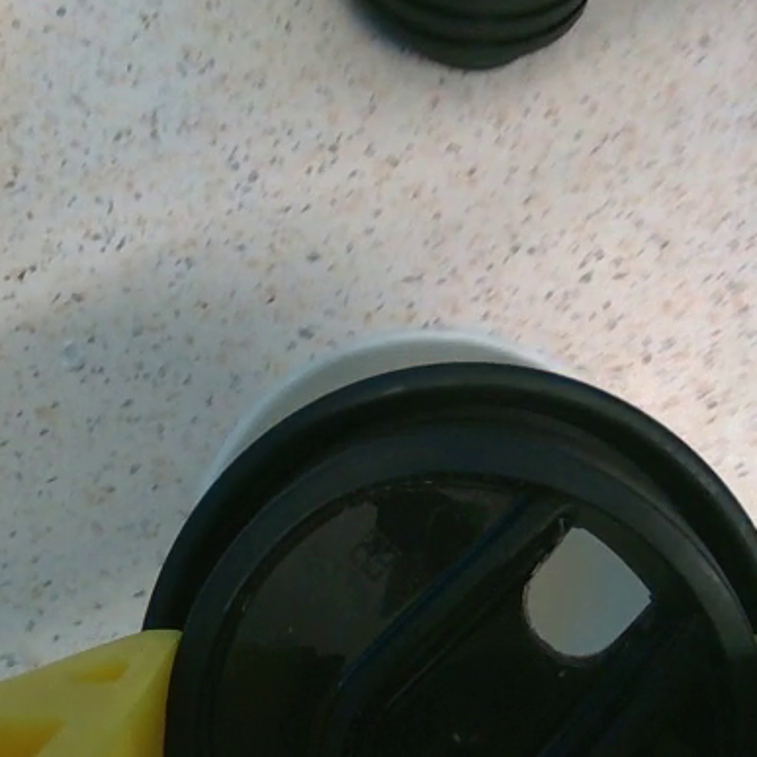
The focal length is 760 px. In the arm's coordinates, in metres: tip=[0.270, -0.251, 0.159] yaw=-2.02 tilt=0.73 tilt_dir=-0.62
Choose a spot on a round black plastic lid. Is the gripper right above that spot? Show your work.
Round black plastic lid: at (456, 697)
Spot straight below the gripper: (466, 679)
Error right in the picture ≈ -0.001 m
Error up in the picture ≈ -0.002 m
Picture right, in the arm's axes = (cos(yaw), sin(yaw)) = (cos(-2.02), sin(-2.02)) = (-0.434, -0.901)
Picture up, in the arm's axes = (-sin(yaw), cos(yaw)) = (0.901, -0.434)
Move = error right × picture right + error up × picture up = -0.001 × (-0.434, -0.901) + (-0.002) × (0.901, -0.434) = (-0.001, 0.002) m
Target = tip + move = (0.270, -0.251) + (-0.001, 0.002) = (0.269, -0.249) m
Length of the move = √((-0.001)² + 0.002²) = 0.002 m
Lined up (within 0.02 m)? 0.002 < 0.02, so yes
